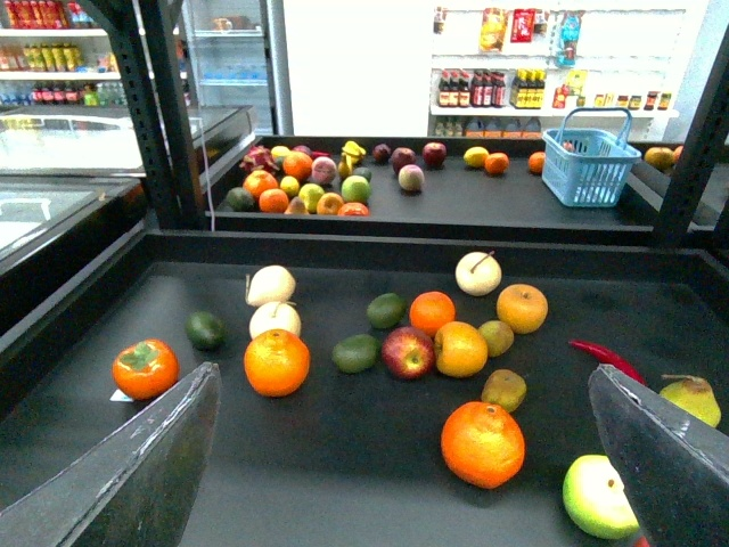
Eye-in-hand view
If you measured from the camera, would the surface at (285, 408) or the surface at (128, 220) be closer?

The surface at (285, 408).

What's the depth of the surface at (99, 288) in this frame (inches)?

33.1 inches.

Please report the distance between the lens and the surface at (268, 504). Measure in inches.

20.9 inches.

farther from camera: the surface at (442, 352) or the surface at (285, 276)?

The surface at (285, 276).

